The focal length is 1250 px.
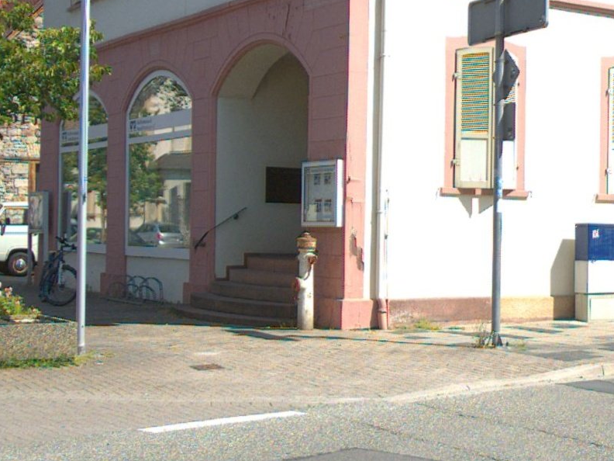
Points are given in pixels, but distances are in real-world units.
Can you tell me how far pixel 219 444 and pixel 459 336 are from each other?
24.7 ft

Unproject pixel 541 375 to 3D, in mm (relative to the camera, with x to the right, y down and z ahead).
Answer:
(2380, 1410, 12599)

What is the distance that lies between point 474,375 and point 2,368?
4.60 metres

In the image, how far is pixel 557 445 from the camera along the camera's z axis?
8.96m

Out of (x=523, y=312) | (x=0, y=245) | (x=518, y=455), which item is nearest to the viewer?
(x=518, y=455)

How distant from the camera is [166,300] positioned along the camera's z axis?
22.2 metres

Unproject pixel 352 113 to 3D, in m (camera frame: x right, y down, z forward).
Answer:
(0.60, -1.47, 16.59)

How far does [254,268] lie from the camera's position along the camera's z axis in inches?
784

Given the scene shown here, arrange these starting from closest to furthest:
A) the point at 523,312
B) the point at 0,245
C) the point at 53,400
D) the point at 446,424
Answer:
1. the point at 446,424
2. the point at 53,400
3. the point at 523,312
4. the point at 0,245

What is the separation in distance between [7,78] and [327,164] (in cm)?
414

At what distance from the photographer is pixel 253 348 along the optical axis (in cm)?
1465

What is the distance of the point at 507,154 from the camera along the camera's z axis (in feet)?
57.7

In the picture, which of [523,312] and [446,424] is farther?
[523,312]

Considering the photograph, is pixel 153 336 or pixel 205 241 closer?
pixel 153 336

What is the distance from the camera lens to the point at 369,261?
16.7 meters

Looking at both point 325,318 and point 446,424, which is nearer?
point 446,424

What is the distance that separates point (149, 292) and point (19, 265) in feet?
43.4

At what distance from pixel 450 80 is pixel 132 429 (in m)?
8.94

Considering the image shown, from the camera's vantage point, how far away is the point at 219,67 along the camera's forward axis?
20.1 metres

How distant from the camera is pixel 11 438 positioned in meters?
9.25

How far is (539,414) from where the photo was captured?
1041 cm

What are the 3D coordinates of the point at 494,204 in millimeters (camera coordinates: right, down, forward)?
(2659, -352, 17642)

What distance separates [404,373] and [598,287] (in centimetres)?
622
